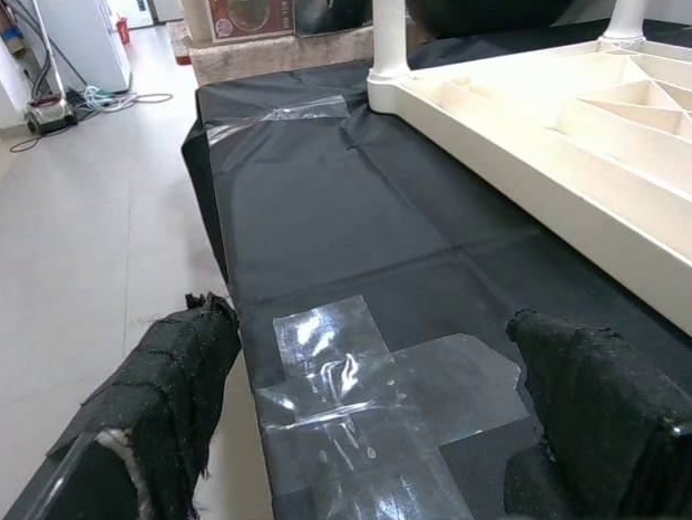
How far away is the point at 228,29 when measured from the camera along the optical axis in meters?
1.010

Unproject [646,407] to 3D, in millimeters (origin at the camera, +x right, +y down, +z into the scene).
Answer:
(42, 21, 63)

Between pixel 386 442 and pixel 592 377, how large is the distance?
140 mm

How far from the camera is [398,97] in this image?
53.1 centimetres

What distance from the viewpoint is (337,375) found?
0.760 ft

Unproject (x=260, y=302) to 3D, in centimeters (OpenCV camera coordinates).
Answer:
(-5.4, 2.7, 28.5)

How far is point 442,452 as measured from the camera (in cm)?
19.2

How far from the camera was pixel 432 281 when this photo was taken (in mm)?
284

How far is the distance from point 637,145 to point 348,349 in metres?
0.313

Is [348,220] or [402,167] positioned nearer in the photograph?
[348,220]

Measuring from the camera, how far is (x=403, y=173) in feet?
1.355

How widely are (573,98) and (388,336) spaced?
1.110ft

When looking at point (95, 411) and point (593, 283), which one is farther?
point (593, 283)

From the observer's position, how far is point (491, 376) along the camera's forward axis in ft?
0.725

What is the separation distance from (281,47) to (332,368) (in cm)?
97.1

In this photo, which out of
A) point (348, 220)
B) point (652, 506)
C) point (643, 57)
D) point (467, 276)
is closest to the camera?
point (652, 506)

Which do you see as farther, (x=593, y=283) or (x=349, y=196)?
(x=349, y=196)

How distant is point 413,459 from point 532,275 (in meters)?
0.145

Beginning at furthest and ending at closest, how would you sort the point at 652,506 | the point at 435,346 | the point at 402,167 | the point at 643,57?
the point at 643,57 > the point at 402,167 > the point at 435,346 > the point at 652,506

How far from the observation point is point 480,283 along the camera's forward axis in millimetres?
277

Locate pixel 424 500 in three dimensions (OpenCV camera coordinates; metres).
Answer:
(0.030, 0.094, 0.176)

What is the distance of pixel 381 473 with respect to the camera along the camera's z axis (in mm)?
187

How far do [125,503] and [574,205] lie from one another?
0.302 m
